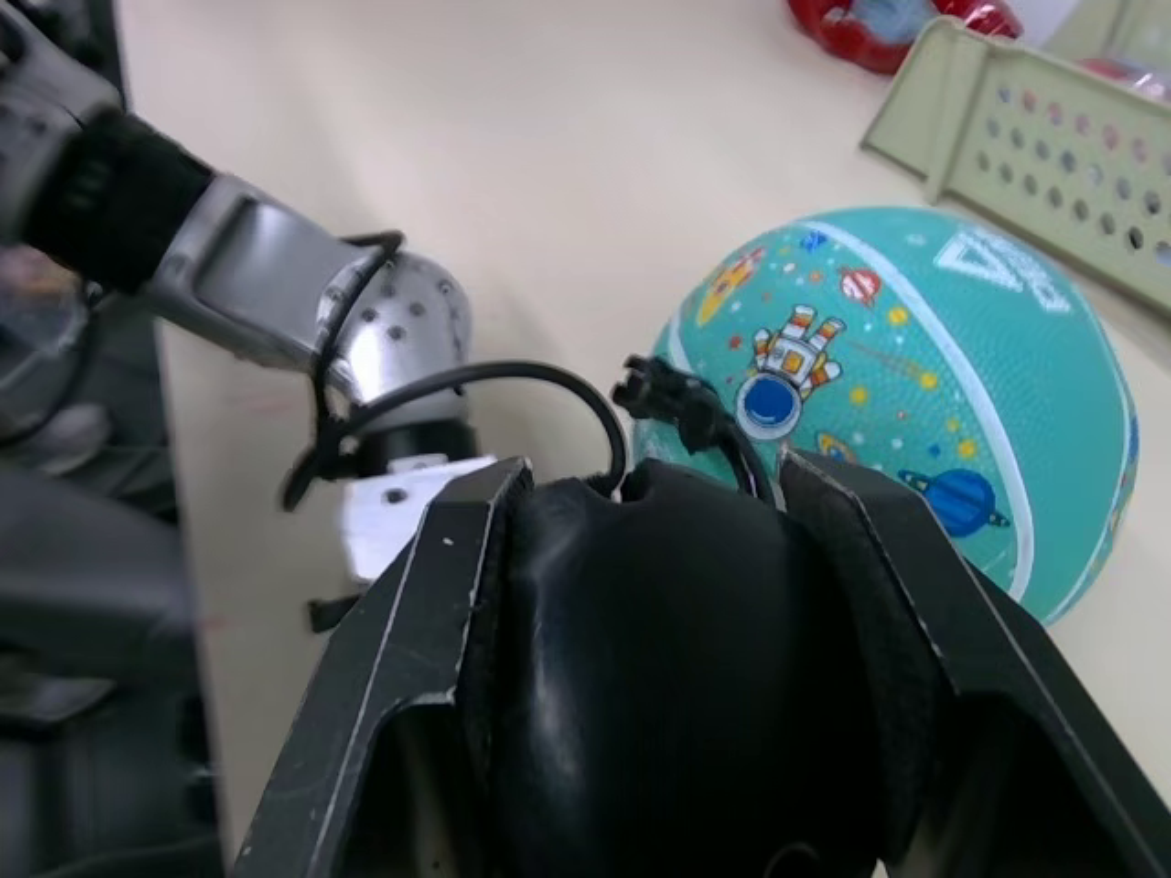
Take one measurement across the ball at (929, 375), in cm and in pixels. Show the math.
Real size ≈ 15.2 cm
Opposite edges: (723, 262), (1132, 487)
Size in the image = √((1132 − 723)² + (487 − 262)²) = 467 px
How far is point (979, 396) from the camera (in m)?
0.199
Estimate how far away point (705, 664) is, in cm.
6.8
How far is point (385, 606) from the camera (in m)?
0.066
